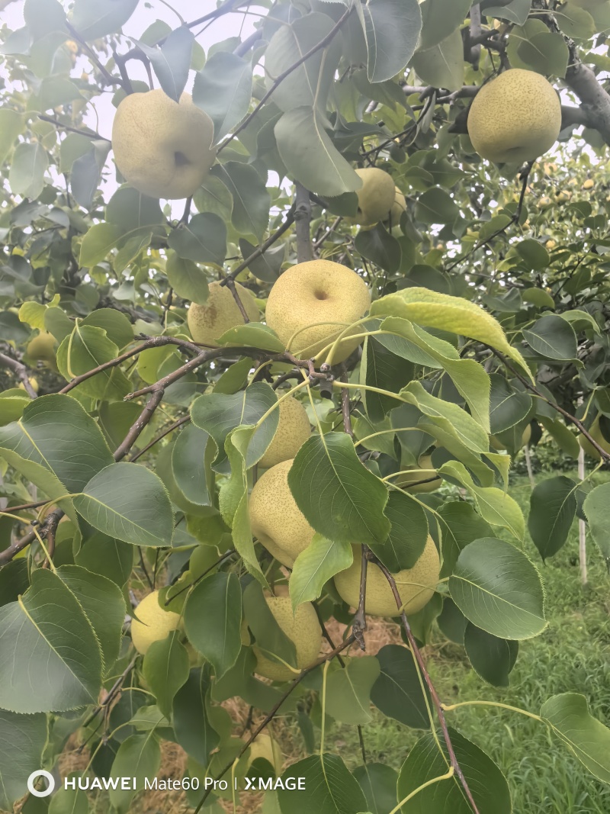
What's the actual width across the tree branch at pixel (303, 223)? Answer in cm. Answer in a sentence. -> A gripper closing on the tree branch at pixel (303, 223) needs an opening of about 1.7 centimetres.
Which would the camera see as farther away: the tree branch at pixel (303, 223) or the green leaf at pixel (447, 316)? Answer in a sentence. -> Between the tree branch at pixel (303, 223) and the green leaf at pixel (447, 316), the one lying at greater depth is the tree branch.
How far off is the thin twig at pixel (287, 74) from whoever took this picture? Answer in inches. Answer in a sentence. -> The estimated depth of the thin twig at pixel (287, 74) from the camera is 21.7 inches.
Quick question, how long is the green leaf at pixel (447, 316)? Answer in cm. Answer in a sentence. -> Measured along its longest side, the green leaf at pixel (447, 316) is about 9.5 centimetres.
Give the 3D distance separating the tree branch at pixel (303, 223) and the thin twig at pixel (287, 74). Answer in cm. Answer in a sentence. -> A straight line from the tree branch at pixel (303, 223) to the thin twig at pixel (287, 74) would be 20.6 centimetres long.
